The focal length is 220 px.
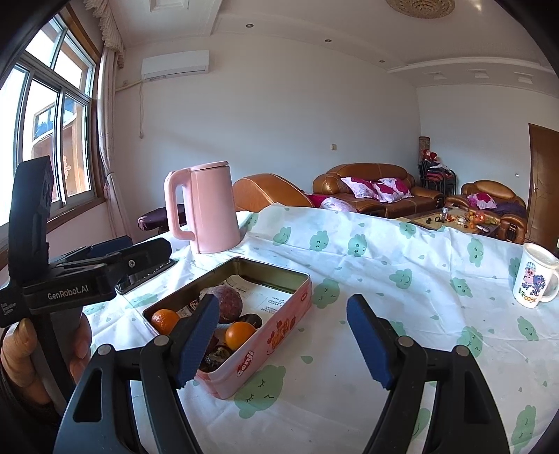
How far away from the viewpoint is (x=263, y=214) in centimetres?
59.4

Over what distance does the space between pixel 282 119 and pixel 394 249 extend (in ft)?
8.400

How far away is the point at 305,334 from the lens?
25.3 centimetres

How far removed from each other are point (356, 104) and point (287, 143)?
1461 mm

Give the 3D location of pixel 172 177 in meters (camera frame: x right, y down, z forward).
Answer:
(-0.241, -0.138, 0.413)

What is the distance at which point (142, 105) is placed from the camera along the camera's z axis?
1.662 meters

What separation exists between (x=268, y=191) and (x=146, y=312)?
1.290 metres

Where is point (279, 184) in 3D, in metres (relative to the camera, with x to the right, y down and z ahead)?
(-0.018, -0.400, 1.507)

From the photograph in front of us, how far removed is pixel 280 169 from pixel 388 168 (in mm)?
1839

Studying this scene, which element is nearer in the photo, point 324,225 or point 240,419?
point 240,419

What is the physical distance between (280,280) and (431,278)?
27.1 cm

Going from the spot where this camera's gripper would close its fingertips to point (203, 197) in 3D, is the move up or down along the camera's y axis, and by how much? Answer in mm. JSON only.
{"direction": "up", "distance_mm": 137}

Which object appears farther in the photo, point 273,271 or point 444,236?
point 444,236

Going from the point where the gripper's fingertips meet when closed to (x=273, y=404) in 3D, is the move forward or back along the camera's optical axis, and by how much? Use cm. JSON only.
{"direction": "forward", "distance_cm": 3.2}

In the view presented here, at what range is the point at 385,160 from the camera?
10.833 ft

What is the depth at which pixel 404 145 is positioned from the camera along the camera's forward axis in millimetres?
3404

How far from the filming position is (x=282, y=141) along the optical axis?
8.287 ft

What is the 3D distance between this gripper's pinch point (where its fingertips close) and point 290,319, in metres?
0.136

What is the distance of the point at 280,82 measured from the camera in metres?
2.246

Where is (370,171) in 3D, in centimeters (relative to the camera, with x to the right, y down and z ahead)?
(133.5, -104.4, 291.8)

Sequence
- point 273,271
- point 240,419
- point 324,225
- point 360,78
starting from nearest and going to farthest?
point 240,419
point 273,271
point 324,225
point 360,78

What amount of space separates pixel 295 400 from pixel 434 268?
14.45 inches

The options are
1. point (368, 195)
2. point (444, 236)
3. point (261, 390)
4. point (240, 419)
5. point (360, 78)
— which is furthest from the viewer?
point (360, 78)

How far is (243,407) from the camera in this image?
159 millimetres

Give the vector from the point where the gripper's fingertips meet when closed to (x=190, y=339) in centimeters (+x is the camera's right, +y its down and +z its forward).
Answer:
(-3.9, 0.4, -5.3)

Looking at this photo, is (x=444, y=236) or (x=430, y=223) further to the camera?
(x=430, y=223)

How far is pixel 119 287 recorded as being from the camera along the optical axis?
348mm
